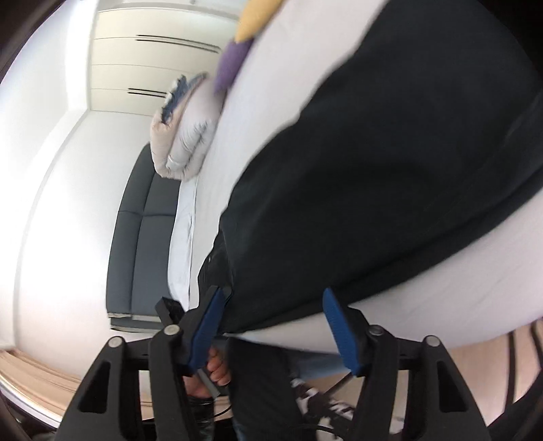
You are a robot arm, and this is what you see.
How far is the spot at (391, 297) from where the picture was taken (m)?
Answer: 0.109 m
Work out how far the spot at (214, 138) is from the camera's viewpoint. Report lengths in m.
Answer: 0.975 m
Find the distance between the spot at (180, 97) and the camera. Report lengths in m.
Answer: 0.947 m
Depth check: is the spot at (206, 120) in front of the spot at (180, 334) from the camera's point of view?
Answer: No
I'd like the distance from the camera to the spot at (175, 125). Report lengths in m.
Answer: 0.947 m
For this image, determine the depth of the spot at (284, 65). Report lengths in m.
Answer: 0.281 m
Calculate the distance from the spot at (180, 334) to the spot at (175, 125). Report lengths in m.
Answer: 1.185 m
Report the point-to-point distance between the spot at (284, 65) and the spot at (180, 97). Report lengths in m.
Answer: 0.999 m
